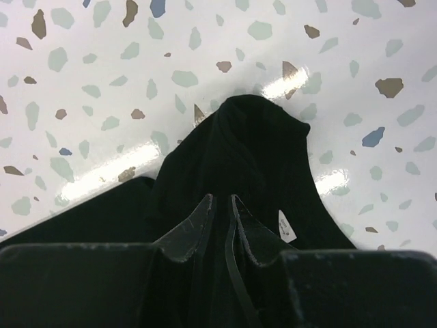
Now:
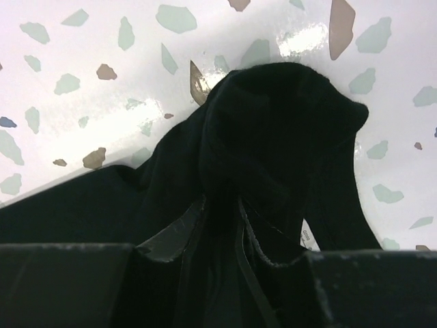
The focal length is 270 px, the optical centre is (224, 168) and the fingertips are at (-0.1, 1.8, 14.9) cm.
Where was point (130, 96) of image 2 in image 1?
[153, 129]
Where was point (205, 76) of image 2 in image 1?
[204, 113]
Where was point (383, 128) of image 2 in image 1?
[327, 142]
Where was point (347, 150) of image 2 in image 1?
[303, 158]
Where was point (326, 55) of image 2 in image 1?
[282, 96]
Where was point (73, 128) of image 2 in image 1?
[112, 153]
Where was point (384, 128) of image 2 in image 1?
[327, 141]
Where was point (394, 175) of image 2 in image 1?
[340, 175]
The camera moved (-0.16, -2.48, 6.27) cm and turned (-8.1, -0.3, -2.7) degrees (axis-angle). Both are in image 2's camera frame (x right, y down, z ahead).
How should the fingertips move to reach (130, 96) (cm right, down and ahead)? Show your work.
Match in image 1: (153, 129)
Lens distortion: small
Corrected for the turn = (153, 129) rotated by (8.1, 0.3, 2.7) degrees = (155, 86)
Parallax in x = 155 - 130 = 25 px
Pixels from centre = 155 - 224 = -69 px
Depth = (focal length × move right - pixels from centre × move ahead) / parallax = (270 × (-0.16) - (-69) × 6.27) / 25 = (-43.2 - (-432.63)) / 25 = 389.43 / 25 = 15.6 cm
Right of the camera = (x - centre x) × depth / focal length = (130 - 224) × 15.6 / 270 = -5.4 cm
Down from the camera = (y - centre y) × depth / focal length = (96 - 168) × 15.6 / 270 = -4.2 cm
From the fingertips = (right, down, depth) - fingertips = (-5.4, -4.2, 15.6) - (-0.1, 1.8, 14.9) = (-5.3, -6.0, 0.7) cm
Between the fingers? no
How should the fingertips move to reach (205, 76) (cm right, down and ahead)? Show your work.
Match in image 1: (204, 113)
Lens distortion: small
Corrected for the turn = (204, 113) rotated by (8.1, 0.3, 2.7) degrees = (208, 71)
Parallax in y = 71 - 76 = -5 px, too small to triangulate
Depth ≈ 14.1 cm
Right of the camera = (x - centre x) × depth / focal length = (205 - 224) × 14.1 / 270 = -1.0 cm
Down from the camera = (y - centre y) × depth / focal length = (76 - 168) × 14.1 / 270 = -4.8 cm
From the fingertips = (right, down, depth) - fingertips = (-1.0, -4.8, 14.1) - (-0.1, 1.8, 14.9) = (-0.9, -6.6, -0.8) cm
Between the fingers? no
